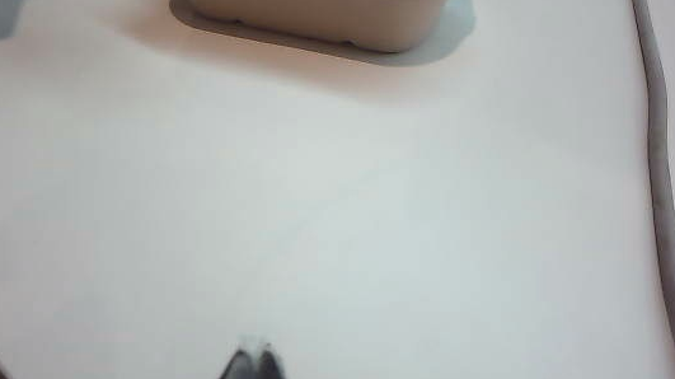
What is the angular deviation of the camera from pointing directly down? Approximately 42°
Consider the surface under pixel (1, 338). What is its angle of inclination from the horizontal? Approximately 0°
